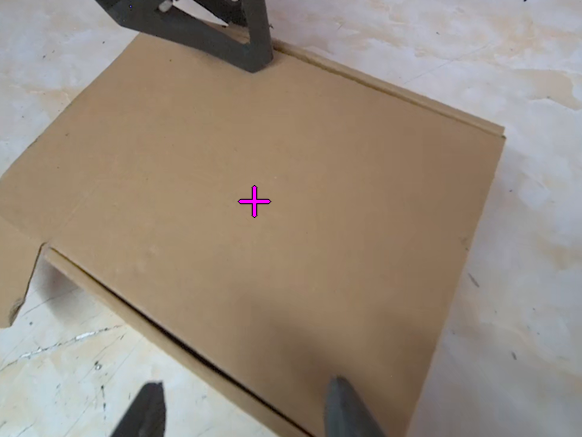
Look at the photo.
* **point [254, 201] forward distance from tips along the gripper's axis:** 0.09 meters
